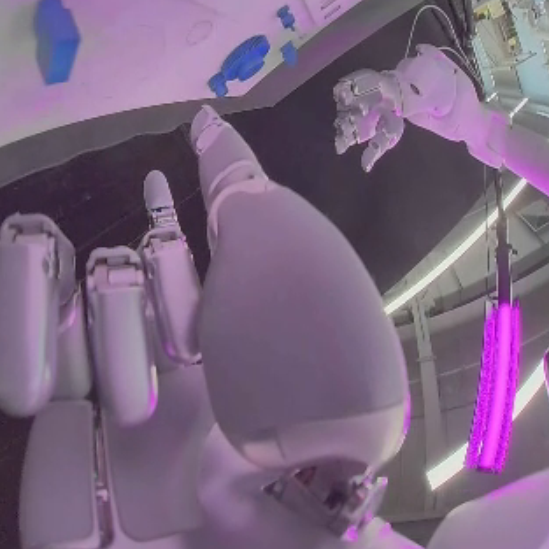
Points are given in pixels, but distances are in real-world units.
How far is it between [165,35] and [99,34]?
0.05 m

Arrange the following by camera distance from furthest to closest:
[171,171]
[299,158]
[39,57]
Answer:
[299,158] → [171,171] → [39,57]

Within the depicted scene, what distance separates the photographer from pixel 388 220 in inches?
46.35

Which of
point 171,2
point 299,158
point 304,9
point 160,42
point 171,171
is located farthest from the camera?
point 299,158

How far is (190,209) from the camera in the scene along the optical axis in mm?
850

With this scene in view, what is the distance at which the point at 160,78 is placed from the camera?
155mm

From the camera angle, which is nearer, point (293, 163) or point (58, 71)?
point (58, 71)

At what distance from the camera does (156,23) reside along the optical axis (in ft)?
0.31

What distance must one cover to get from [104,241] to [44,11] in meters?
0.69

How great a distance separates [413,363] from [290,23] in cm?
309.6

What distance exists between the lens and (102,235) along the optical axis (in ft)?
1.91

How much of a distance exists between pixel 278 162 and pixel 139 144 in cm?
58.8

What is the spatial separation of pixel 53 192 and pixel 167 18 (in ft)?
2.12

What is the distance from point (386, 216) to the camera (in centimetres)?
116.9

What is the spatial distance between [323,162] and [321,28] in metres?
0.76

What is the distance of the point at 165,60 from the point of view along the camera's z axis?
0.14 m

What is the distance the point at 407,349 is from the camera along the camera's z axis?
8.834 feet

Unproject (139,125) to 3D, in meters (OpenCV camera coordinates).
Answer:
(-0.154, -0.137, 0.219)

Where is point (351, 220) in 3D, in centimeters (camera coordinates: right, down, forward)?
(38.7, -20.4, 114.7)

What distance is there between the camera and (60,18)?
39 mm

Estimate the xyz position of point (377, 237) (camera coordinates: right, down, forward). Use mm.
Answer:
(549, -138, 1204)

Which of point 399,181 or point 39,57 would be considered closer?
point 39,57

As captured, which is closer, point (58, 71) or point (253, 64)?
point (58, 71)
